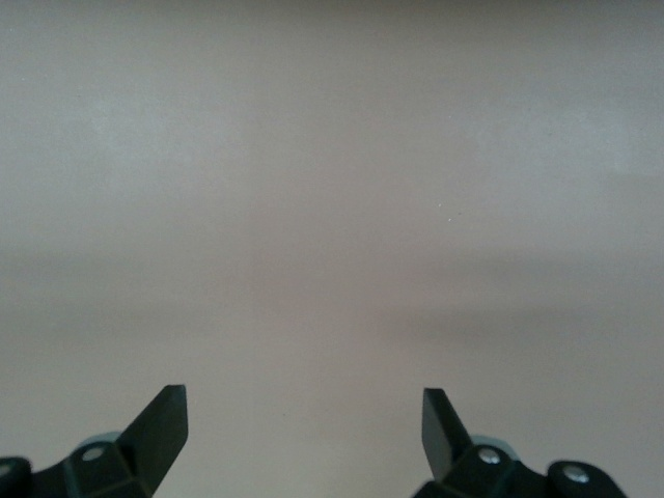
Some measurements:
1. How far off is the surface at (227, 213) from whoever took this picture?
52.5 cm
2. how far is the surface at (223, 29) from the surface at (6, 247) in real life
40.8 cm
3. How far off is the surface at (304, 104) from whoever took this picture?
50.2 cm
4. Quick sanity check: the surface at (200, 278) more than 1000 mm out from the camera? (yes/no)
No
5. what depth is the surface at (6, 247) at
53.4 cm
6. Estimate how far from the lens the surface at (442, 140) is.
50.9 cm
